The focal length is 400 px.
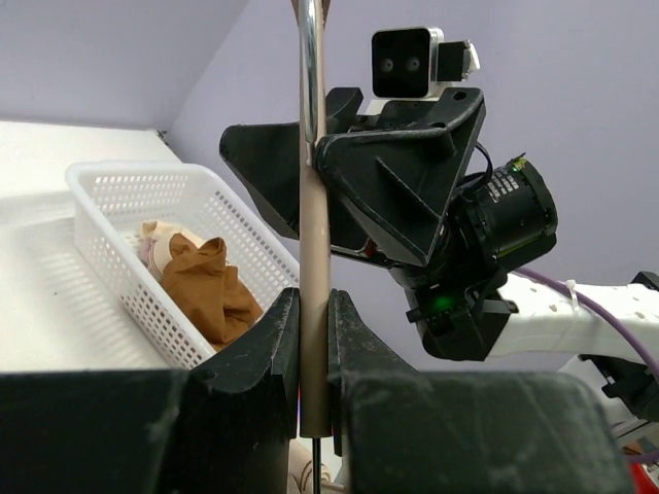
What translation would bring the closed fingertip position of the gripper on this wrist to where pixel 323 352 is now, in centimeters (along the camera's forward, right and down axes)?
(-6.2, 0.4, 0.5)

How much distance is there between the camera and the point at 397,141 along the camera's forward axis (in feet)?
0.566

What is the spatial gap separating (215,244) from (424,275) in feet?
1.095

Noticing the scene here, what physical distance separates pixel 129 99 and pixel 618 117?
82.5 cm

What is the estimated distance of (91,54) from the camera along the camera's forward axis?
61.8 centimetres

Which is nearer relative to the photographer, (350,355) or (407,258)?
(350,355)

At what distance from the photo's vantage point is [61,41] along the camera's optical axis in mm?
569

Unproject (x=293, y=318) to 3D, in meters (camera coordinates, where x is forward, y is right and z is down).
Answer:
(0.113, -0.011, 0.018)

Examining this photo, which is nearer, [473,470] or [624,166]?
[473,470]

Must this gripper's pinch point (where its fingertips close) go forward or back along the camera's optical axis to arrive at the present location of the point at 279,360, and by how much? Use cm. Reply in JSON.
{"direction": "back", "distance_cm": 6.7}

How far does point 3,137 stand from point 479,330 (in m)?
0.666

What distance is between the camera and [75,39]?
58.3cm

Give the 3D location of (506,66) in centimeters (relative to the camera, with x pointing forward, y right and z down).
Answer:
(63.8, 27.8, -29.8)

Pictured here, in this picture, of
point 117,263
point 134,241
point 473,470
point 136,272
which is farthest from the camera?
point 134,241

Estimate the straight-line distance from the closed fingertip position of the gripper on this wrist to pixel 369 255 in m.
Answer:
0.072

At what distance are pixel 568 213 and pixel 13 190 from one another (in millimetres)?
811

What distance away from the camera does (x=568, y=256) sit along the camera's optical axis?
673 millimetres

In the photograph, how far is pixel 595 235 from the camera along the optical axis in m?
0.651

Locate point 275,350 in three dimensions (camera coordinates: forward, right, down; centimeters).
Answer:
(8.9, -1.3, 2.2)

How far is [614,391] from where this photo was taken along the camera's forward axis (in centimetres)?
39.9

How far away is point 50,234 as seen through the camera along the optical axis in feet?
1.650

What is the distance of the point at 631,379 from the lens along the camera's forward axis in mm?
393

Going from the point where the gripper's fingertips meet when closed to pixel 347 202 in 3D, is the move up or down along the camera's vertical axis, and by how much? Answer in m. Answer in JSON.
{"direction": "up", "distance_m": 0.035}

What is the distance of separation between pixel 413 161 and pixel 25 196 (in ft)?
1.796

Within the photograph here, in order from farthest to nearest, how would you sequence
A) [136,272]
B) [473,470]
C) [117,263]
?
[117,263] > [136,272] > [473,470]

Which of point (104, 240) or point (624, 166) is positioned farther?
point (624, 166)

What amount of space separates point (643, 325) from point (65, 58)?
2.600ft
